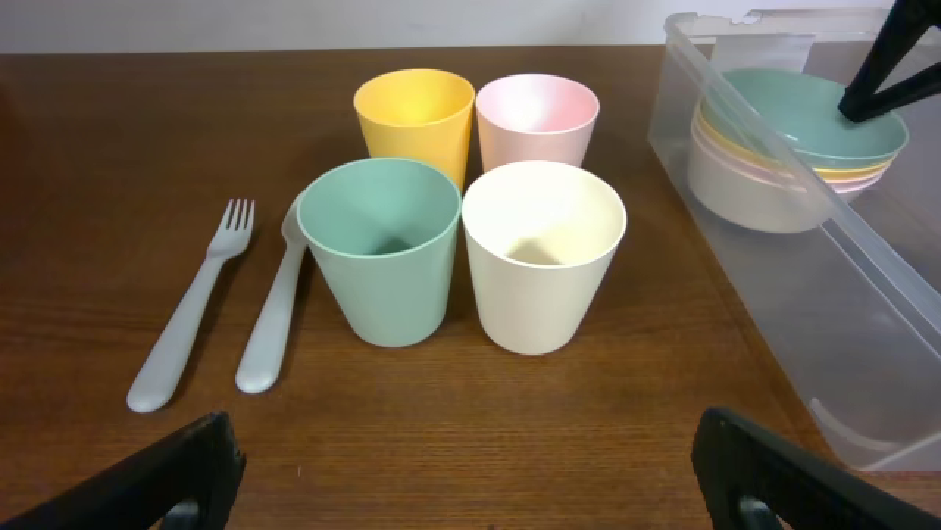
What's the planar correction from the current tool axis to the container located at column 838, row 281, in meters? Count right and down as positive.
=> [0.162, 0.025]
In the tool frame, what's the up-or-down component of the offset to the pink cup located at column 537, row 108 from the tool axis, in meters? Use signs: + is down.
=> -0.025
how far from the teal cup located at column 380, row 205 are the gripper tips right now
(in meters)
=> 0.195
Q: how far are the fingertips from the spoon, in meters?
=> 0.196
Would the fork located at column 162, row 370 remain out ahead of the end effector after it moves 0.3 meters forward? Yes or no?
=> No.
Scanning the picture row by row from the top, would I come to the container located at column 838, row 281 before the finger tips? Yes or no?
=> Yes.
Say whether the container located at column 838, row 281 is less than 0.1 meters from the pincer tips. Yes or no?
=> No.
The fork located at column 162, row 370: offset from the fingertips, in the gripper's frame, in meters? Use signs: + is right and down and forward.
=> [-0.165, 0.088, 0.131]
